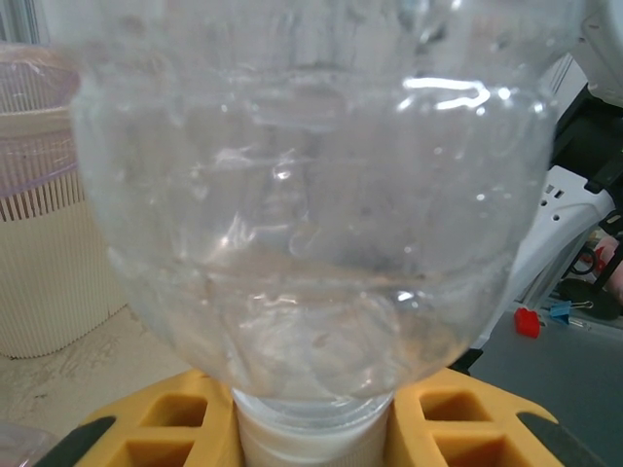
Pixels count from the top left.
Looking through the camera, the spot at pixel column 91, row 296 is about 47.1 cm away.
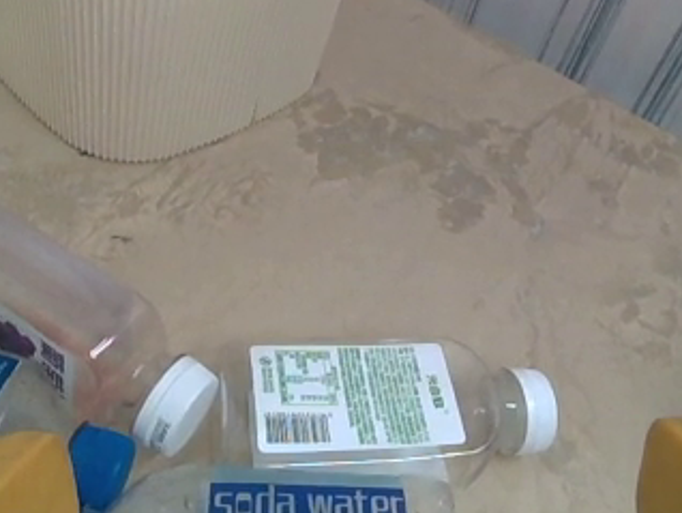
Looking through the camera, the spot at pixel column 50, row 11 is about 42.7 cm away.
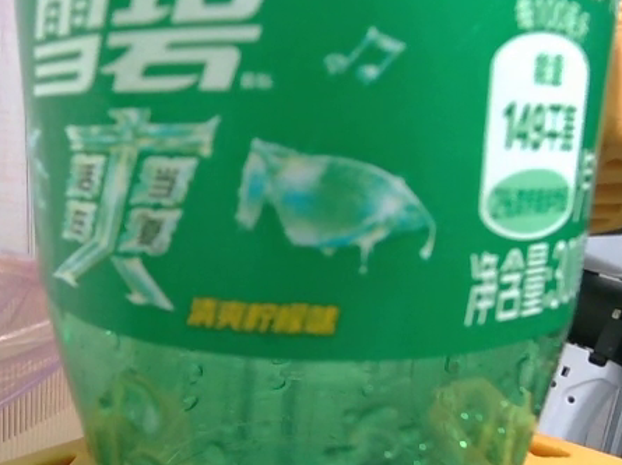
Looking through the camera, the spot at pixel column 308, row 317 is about 5.3 cm away.
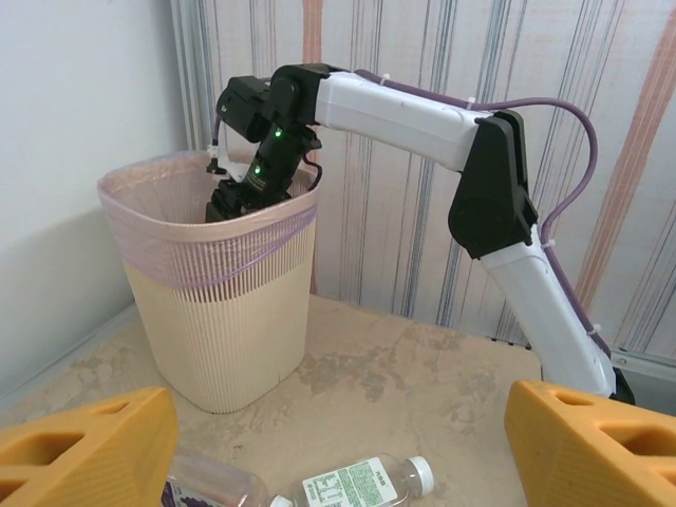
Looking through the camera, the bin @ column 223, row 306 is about 48.4 cm away.
